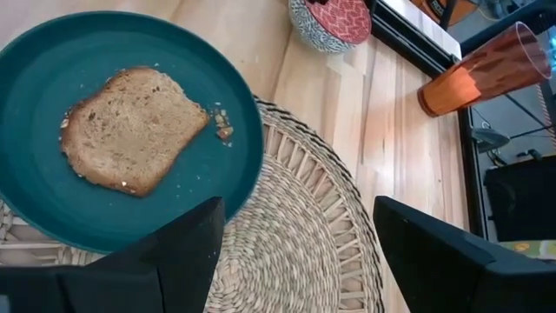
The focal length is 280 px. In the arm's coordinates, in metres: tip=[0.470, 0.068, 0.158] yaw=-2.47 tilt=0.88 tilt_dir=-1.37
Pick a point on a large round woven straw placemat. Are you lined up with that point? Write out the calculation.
Large round woven straw placemat: pixel (303, 235)
Going straight down, the gripper lands at: (197, 245)
Gap right in the picture ~ 0.108 m
Gap up in the picture ~ 0.016 m
Picture right, in the arm's axes = (cos(yaw), sin(yaw)) = (cos(-2.47), sin(-2.47)) = (-0.783, -0.622)
Picture up, in the arm's axes = (-sin(yaw), cos(yaw)) = (0.622, -0.783)
Move = gap right * picture right + gap up * picture up = 0.108 * (-0.783, -0.622) + 0.016 * (0.622, -0.783) = (-0.075, -0.080) m
New position = tip + move = (0.470, 0.068) + (-0.075, -0.080) = (0.395, -0.012) m
Length of the move = sqrt((-0.075)**2 + (-0.080)**2) = 0.110 m
Lined up (within 0.02 m)? 0.110 >= 0.02, so no
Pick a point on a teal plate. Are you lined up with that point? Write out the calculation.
Teal plate: pixel (52, 78)
Going straight down, the gripper lands at: (197, 245)
Gap right in the picture ~ -0.126 m
Gap up in the picture ~ 0.108 m
Picture right, in the arm's axes = (cos(yaw), sin(yaw)) = (cos(-2.47), sin(-2.47)) = (-0.783, -0.622)
Picture up, in the arm's axes = (-sin(yaw), cos(yaw)) = (0.622, -0.783)
Move = gap right * picture right + gap up * picture up = -0.126 * (-0.783, -0.622) + 0.108 * (0.622, -0.783) = (0.166, -0.006) m
New position = tip + move = (0.470, 0.068) + (0.166, -0.006) = (0.636, 0.062) m
Length of the move = sqrt(0.166**2 + (-0.006)**2) = 0.166 m
Lined up (within 0.02 m)? 0.166 >= 0.02, so no
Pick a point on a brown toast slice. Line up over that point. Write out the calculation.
Brown toast slice: pixel (130, 126)
Going straight down, the gripper lands at: (197, 245)
Gap right in the picture ~ -0.069 m
Gap up in the picture ~ 0.085 m
Picture right, in the arm's axes = (cos(yaw), sin(yaw)) = (cos(-2.47), sin(-2.47)) = (-0.783, -0.622)
Picture up, in the arm's axes = (-sin(yaw), cos(yaw)) = (0.622, -0.783)
Move = gap right * picture right + gap up * picture up = -0.069 * (-0.783, -0.622) + 0.085 * (0.622, -0.783) = (0.107, -0.024) m
New position = tip + move = (0.470, 0.068) + (0.107, -0.024) = (0.577, 0.044) m
Length of the move = sqrt(0.107**2 + (-0.024)**2) = 0.110 m
Already lined up (within 0.02 m)? 0.110 >= 0.02, so no
